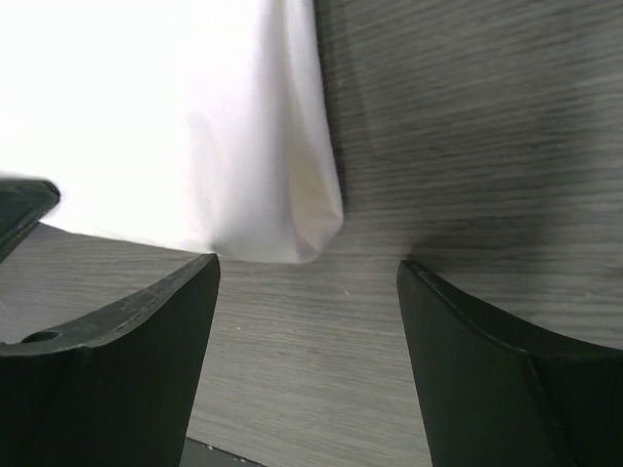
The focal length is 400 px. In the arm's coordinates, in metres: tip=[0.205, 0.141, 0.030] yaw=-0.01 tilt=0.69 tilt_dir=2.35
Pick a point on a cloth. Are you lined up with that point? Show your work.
Cloth: at (161, 95)
Spot straight below the gripper: (313, 262)
Error right in the image ≈ -0.075 m
Error up in the image ≈ 0.057 m
Image right, in the arm's axes = (cos(yaw), sin(yaw)) = (cos(-0.01), sin(-0.01)) = (1.000, -0.010)
Image up, in the arm's axes = (-sin(yaw), cos(yaw)) = (0.010, 1.000)
Move = error right × image right + error up × image up = -0.075 × (1.000, -0.010) + 0.057 × (0.010, 1.000) = (-0.074, 0.058) m
New position = tip + move = (0.205, 0.141) + (-0.074, 0.058) = (0.131, 0.199) m
Distance to move = √((-0.074)² + 0.058²) = 0.094 m
Lined up (within 0.02 m)? 0.094 ≥ 0.02, so no
